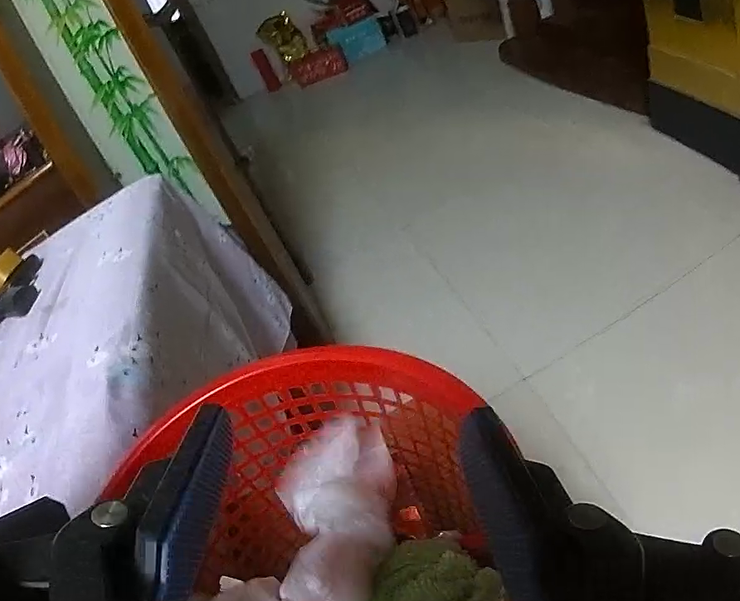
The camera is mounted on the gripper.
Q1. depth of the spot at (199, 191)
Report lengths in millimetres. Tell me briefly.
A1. From the lens, the spot at (199, 191) is about 1022 mm away.

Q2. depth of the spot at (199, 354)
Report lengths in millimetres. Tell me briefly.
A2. From the lens, the spot at (199, 354) is about 463 mm away.

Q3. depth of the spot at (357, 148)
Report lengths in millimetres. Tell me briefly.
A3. From the lens, the spot at (357, 148) is about 2450 mm away.

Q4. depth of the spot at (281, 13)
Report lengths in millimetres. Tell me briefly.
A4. From the lens, the spot at (281, 13) is about 3740 mm away.

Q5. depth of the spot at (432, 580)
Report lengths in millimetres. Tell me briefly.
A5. From the lens, the spot at (432, 580) is about 167 mm away.

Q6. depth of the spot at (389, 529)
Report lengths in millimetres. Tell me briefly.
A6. From the lens, the spot at (389, 529) is about 231 mm away.

